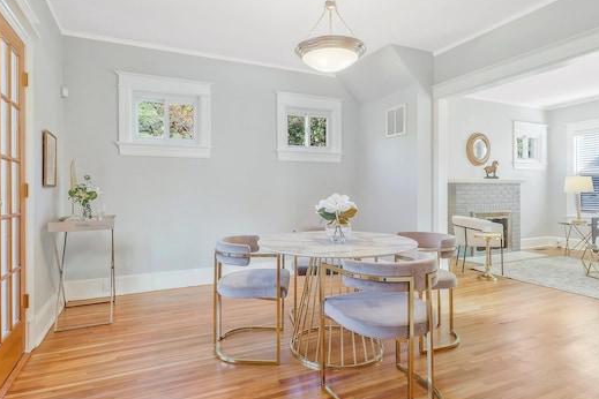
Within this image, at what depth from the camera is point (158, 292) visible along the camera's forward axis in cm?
384

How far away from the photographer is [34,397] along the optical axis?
1853 mm

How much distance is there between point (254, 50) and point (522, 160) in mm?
5689

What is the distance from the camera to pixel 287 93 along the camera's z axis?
4555 millimetres

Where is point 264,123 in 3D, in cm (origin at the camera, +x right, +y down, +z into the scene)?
(-44, -95, 445)

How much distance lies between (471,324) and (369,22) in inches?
113

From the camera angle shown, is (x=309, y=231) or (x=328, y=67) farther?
(x=309, y=231)

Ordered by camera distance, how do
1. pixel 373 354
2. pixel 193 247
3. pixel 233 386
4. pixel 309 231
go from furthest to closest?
pixel 193 247 → pixel 309 231 → pixel 373 354 → pixel 233 386

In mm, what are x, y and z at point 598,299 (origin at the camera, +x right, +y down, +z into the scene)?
(3001, 1004, 3655)

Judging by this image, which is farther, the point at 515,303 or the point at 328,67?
the point at 515,303

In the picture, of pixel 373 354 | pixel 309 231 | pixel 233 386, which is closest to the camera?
pixel 233 386

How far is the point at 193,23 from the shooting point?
3369 millimetres

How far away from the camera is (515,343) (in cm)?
262

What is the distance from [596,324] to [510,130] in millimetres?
4678

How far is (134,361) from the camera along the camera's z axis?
7.52 feet

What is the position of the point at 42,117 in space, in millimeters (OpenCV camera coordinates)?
(-2005, -642, 2710)

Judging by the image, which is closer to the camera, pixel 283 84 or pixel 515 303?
pixel 515 303

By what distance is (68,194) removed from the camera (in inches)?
132

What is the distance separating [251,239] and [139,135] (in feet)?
6.90

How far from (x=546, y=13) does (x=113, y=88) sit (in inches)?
163

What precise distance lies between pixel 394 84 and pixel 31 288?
4.13 metres

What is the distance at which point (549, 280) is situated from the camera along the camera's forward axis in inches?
172

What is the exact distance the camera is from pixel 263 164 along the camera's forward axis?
4.45 metres
